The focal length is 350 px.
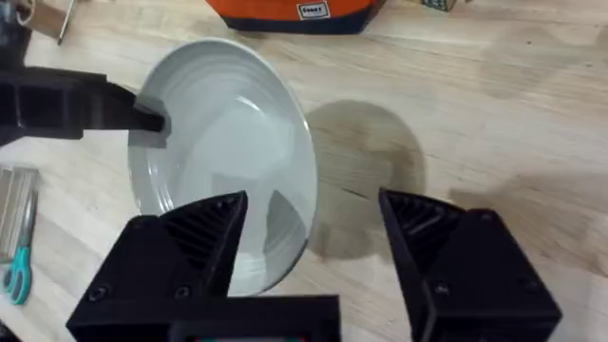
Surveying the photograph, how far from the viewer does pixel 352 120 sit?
1.331ft

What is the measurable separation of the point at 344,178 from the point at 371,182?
3.3 cm

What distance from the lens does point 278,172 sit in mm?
229

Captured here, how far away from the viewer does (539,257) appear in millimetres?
313

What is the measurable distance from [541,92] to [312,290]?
31.2 cm

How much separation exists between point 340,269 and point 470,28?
29.3 centimetres

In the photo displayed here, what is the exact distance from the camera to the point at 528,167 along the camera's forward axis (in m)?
0.325

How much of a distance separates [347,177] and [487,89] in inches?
6.69

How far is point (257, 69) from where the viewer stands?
8.36 inches

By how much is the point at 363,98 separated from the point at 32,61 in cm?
74.1

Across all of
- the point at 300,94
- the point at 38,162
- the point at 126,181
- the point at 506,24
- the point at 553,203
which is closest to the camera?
the point at 553,203

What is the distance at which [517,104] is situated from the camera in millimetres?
335

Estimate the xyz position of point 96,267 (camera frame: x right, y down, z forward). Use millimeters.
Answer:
(-345, 165, 566)

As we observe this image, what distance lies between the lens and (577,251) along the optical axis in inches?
11.87

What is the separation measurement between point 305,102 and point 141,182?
22.5cm

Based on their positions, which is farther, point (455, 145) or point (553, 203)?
point (455, 145)

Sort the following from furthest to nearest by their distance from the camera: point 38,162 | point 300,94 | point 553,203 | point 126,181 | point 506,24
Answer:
point 38,162, point 126,181, point 300,94, point 506,24, point 553,203

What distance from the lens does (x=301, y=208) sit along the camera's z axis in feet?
0.680

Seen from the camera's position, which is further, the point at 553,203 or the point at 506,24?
the point at 506,24

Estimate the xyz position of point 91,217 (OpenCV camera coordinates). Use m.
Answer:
(-0.365, 0.086, 0.585)

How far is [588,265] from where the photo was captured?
0.297 metres

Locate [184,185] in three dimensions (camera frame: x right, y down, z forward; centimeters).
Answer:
(-9.8, 1.6, 27.7)

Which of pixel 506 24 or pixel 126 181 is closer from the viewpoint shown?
pixel 506 24
